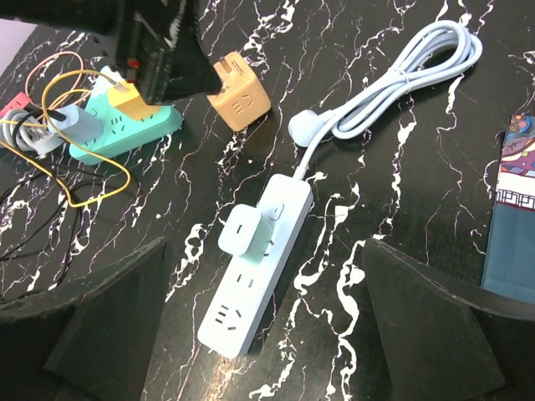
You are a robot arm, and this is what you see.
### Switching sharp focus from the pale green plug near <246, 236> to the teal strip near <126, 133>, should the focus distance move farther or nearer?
Farther

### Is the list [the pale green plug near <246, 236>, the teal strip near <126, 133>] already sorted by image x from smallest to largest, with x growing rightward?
No

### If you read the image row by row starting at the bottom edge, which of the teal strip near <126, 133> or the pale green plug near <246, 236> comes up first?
The pale green plug

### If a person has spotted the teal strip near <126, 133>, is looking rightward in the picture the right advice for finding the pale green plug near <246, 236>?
Yes

